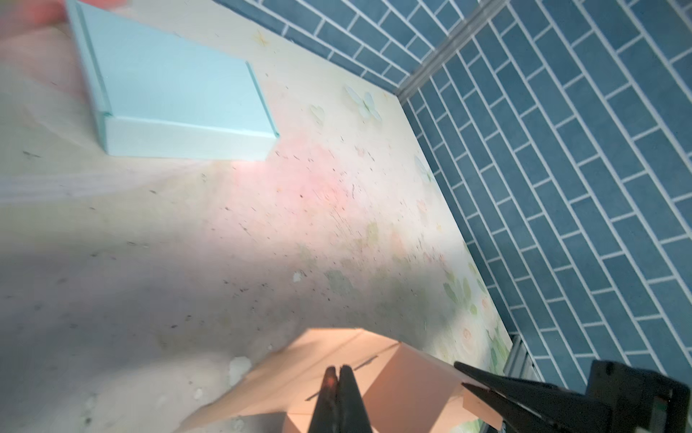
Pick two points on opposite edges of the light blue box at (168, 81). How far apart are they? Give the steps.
Actual size: about 12.3 cm
Opposite edges: (142, 156), (183, 39)
Size in pixels = sqrt((183 - 142)^2 + (156 - 39)^2) = 124 px
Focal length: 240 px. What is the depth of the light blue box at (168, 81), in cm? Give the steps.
Distance = focal length * actual size / size in pixels = 240 * 12.3 / 124 = 23.8 cm
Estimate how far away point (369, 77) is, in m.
0.680
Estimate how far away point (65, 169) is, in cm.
18.4
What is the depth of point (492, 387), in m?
0.169
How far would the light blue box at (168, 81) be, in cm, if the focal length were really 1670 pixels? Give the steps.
Distance = focal length * actual size / size in pixels = 1670 * 12.3 / 124 = 165.7 cm
